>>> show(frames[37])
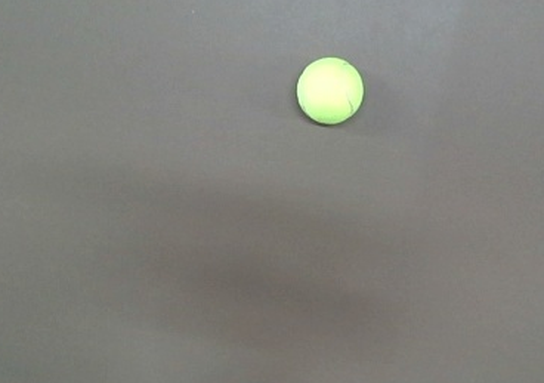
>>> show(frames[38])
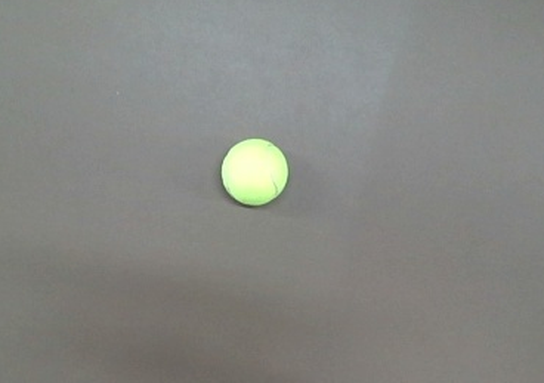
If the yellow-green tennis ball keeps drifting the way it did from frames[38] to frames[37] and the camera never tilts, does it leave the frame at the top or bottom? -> Top
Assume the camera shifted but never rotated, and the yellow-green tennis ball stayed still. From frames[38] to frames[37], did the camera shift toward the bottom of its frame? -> Yes
